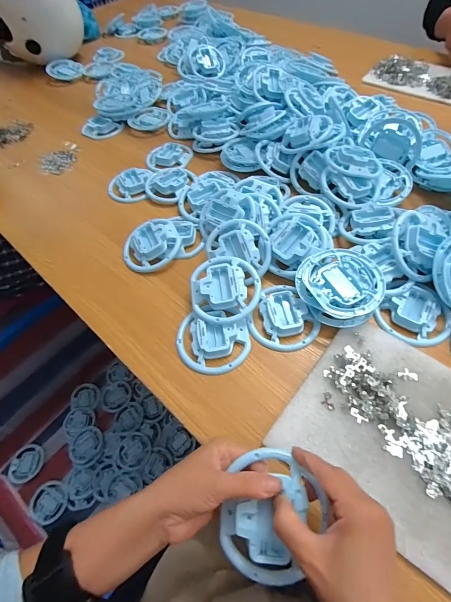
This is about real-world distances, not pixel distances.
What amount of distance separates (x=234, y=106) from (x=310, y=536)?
775 millimetres

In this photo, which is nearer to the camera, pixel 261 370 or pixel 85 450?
pixel 261 370

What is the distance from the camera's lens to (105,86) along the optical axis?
823 millimetres

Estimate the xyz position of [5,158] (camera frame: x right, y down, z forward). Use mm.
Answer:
(-510, -333, 730)

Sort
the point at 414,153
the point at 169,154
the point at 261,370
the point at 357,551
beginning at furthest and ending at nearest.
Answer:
1. the point at 169,154
2. the point at 414,153
3. the point at 261,370
4. the point at 357,551

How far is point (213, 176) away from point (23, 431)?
98.6 centimetres

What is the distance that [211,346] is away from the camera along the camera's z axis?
0.420 meters

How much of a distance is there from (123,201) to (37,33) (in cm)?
68.7

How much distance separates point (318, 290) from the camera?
0.421m

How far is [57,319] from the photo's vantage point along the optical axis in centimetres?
93.3

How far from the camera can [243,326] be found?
44.4cm

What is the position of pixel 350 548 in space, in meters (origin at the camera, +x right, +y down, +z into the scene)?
(0.090, 0.175, 0.232)

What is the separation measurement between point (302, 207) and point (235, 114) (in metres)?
0.350

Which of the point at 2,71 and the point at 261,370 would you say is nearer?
the point at 261,370

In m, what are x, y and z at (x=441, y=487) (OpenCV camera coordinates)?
(0.219, 0.188, 0.324)

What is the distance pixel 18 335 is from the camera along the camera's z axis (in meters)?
0.870

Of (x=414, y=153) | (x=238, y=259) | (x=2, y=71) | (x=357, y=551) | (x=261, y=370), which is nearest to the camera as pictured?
(x=357, y=551)

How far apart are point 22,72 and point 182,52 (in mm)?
522

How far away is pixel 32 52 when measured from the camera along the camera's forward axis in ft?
2.924

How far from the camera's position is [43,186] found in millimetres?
667

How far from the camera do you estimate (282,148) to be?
0.583m

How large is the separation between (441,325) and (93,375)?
1.082 m

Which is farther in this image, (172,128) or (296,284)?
(172,128)
